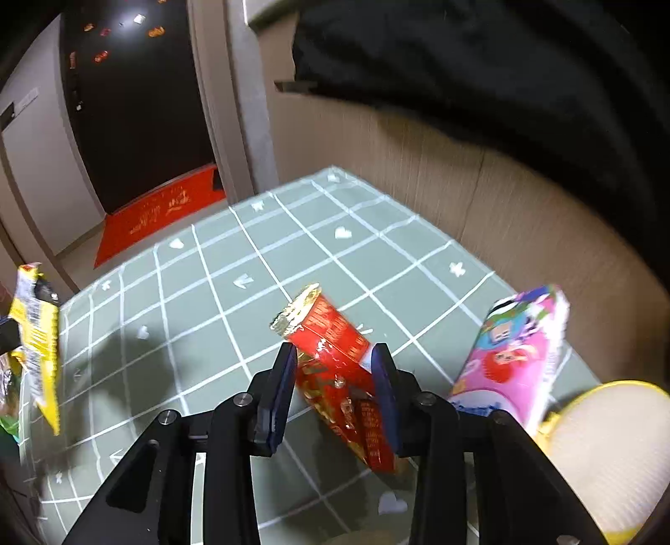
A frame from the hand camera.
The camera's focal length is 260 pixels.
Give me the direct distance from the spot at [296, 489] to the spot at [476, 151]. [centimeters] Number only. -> 25.3
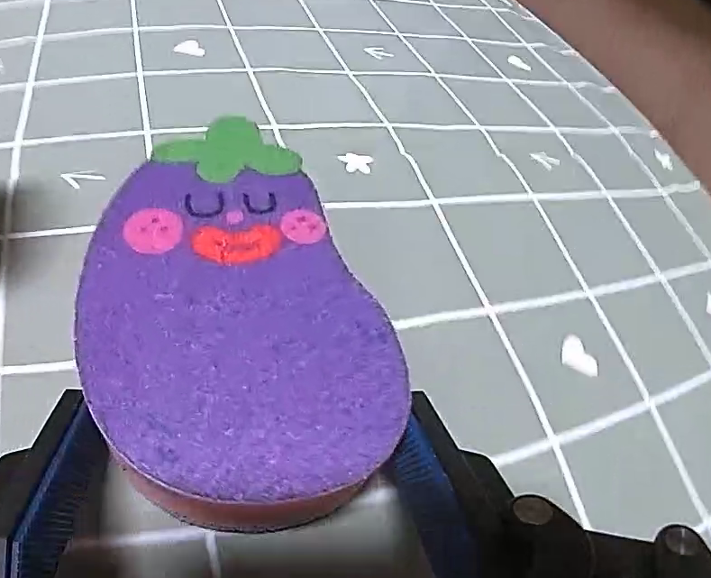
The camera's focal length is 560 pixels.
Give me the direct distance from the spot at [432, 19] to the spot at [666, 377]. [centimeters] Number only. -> 25.3
